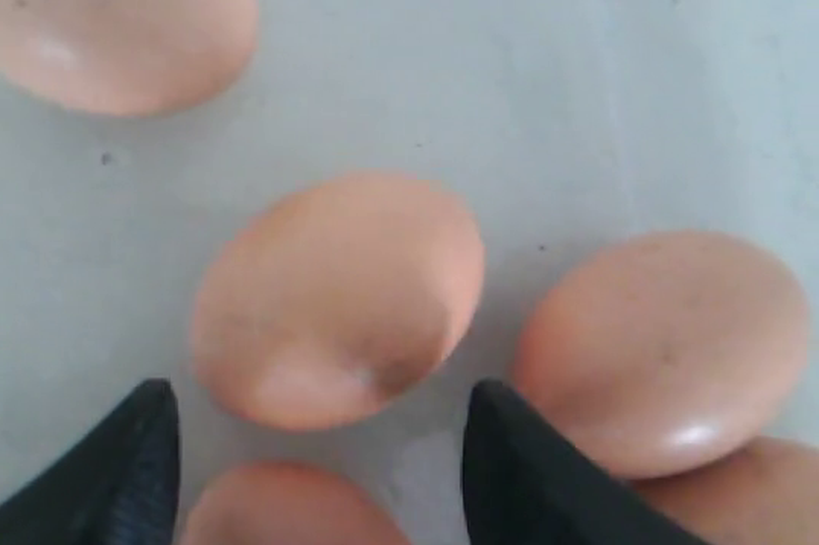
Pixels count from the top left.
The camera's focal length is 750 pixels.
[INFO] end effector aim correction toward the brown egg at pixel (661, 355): Right: 6cm, up: 1cm.
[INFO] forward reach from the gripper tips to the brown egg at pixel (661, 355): 1cm.
